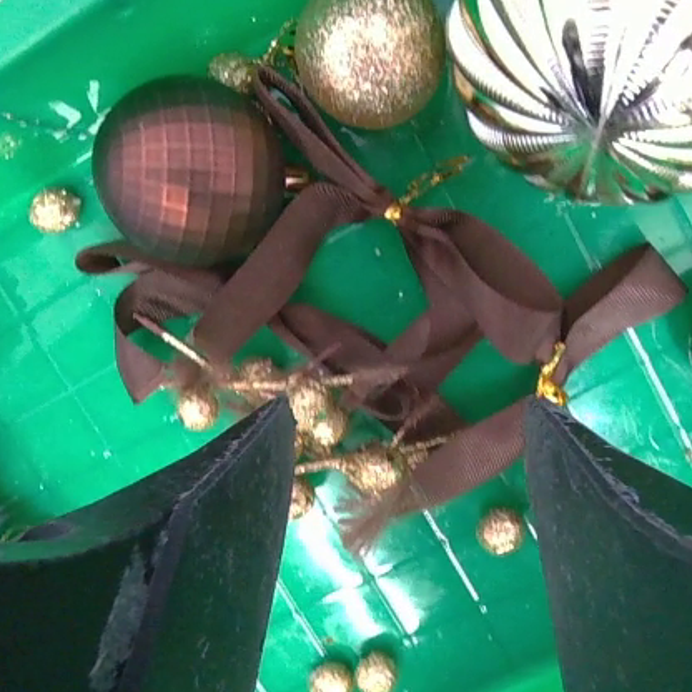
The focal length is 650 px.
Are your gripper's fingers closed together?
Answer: No, they are apart.
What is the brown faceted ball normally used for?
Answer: It is normally hung up as a decoration, such as on a Christmas tree.
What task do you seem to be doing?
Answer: I seem to be reaching into a green container to pick up a decoration.
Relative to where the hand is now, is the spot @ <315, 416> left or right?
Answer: Looks like left.
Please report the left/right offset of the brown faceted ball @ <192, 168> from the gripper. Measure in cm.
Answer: Probably 4.9 centimeters to the left.
